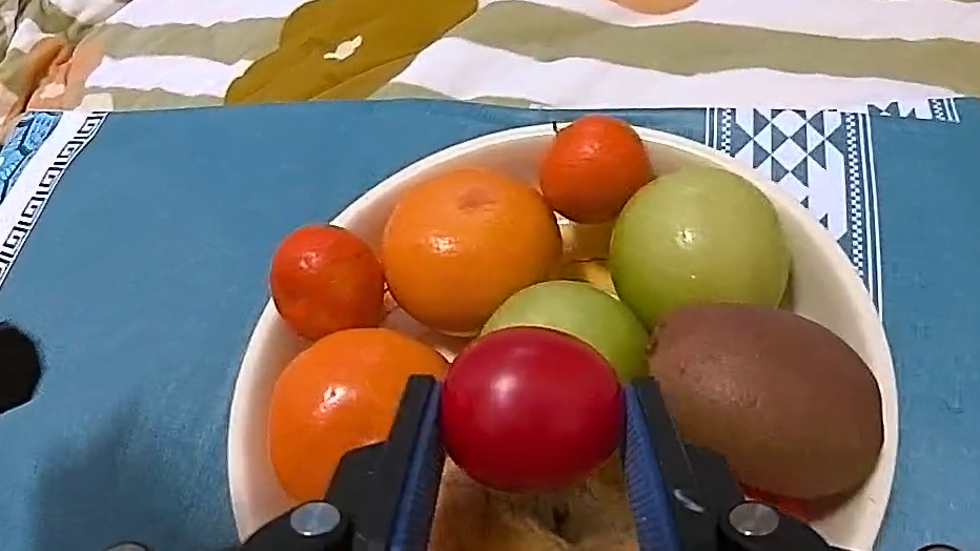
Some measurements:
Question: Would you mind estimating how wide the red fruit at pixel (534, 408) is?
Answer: Best guess: 0.031 meters.

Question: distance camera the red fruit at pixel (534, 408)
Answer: It's about 0.099 meters away.

